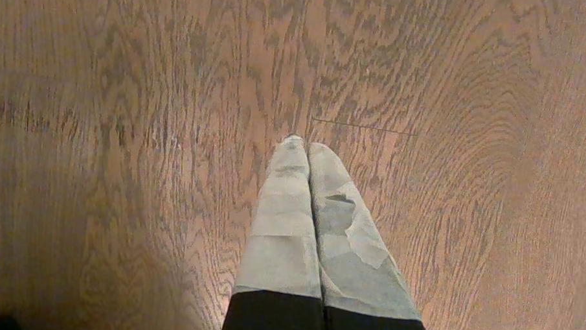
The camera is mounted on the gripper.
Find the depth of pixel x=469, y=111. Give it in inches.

Close to 21.1 inches.

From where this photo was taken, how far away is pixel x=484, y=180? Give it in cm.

Looks like 55.7 centimetres.

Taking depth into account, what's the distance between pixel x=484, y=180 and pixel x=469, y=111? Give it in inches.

About 3.7 inches.

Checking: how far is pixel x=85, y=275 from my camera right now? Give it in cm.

The camera is 53.1 centimetres from pixel x=85, y=275.

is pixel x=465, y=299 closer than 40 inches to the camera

Yes.

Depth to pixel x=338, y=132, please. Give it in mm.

I'd estimate 525 millimetres.

